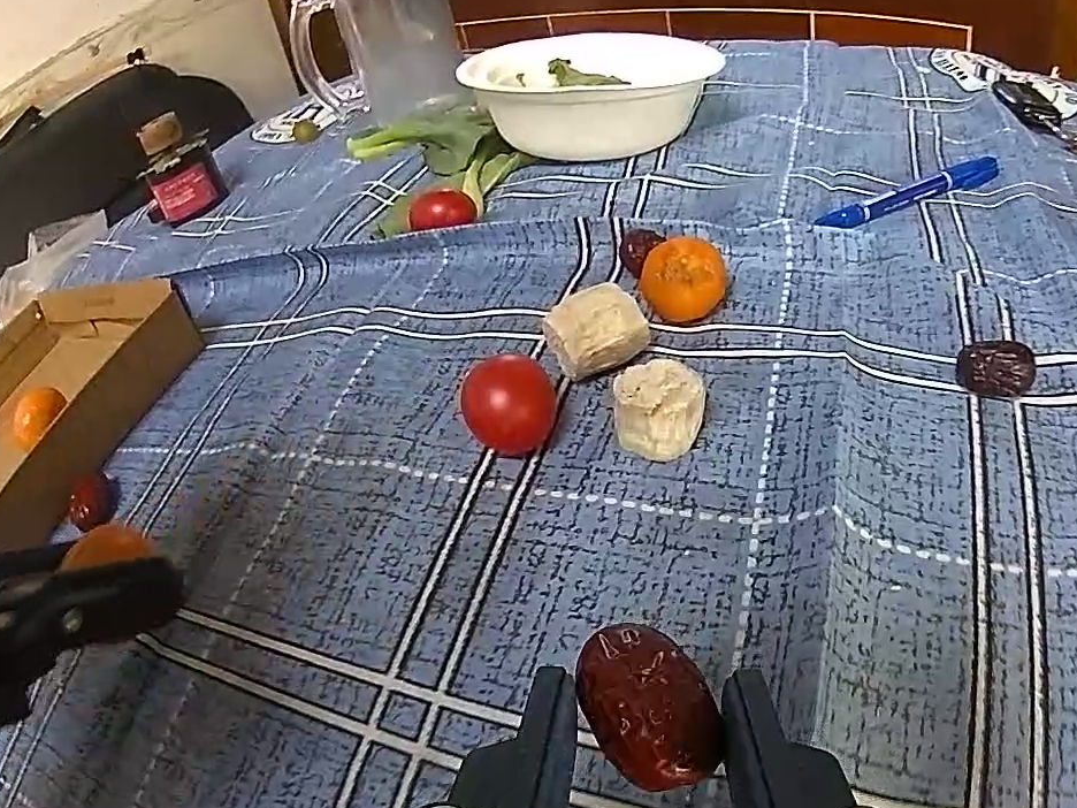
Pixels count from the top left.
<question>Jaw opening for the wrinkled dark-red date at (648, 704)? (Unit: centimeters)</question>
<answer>2.1 cm</answer>
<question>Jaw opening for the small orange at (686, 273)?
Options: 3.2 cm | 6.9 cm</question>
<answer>3.2 cm</answer>
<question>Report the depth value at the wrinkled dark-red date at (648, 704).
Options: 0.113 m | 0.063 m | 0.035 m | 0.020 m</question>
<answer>0.113 m</answer>
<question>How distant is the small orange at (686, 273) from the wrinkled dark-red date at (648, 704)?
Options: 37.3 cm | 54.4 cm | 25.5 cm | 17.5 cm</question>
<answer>17.5 cm</answer>
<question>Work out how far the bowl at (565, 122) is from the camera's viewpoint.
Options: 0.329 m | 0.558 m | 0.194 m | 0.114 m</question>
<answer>0.329 m</answer>
